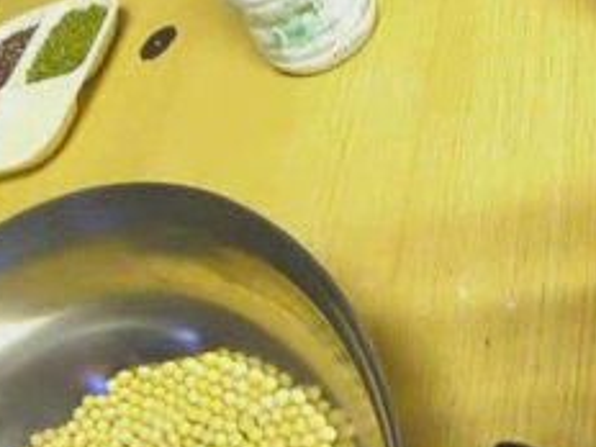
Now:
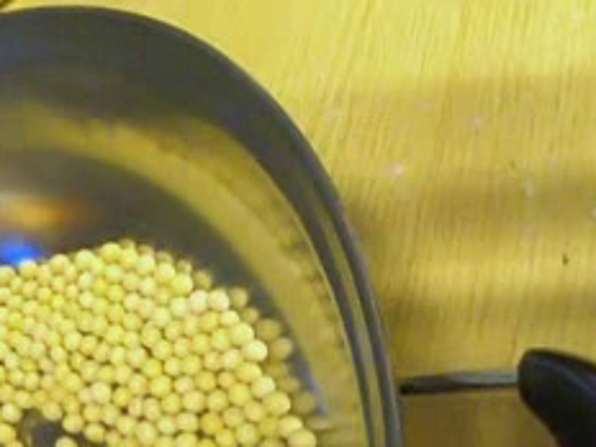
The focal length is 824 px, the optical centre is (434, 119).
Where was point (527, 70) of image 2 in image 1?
[462, 197]
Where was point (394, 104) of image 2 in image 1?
[364, 229]
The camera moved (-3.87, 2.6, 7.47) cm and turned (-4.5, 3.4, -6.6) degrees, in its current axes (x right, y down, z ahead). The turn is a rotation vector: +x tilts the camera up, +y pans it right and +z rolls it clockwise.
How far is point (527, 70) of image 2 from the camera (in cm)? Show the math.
Same point in image 1: (462, 197)
Lens distortion: too large to triangulate
Estimated depth ≈ 24.9 cm
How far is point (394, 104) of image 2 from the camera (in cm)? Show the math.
Same point in image 1: (364, 229)
Lens distortion: too large to triangulate
Estimated depth ≈ 25.4 cm
